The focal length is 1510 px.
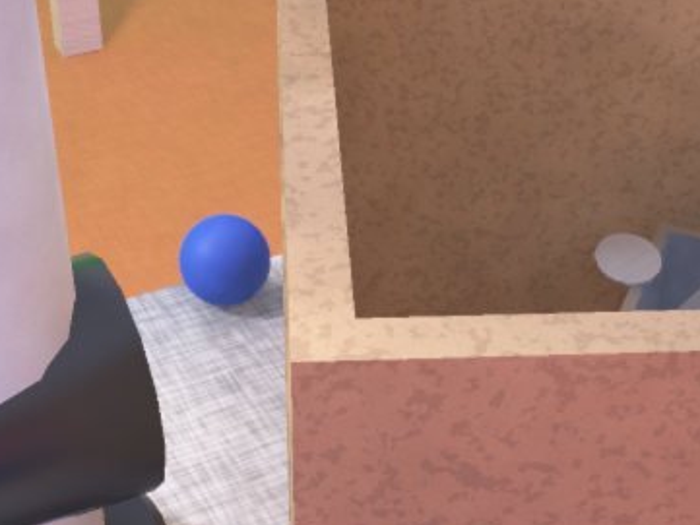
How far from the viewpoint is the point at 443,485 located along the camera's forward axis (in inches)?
11.98

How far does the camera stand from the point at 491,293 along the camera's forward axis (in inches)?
25.10

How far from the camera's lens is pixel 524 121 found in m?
0.59

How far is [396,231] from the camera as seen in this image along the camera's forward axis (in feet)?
2.02

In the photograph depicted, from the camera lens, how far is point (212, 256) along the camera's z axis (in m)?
0.64

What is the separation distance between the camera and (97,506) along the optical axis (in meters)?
0.46

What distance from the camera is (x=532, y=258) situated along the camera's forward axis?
628mm
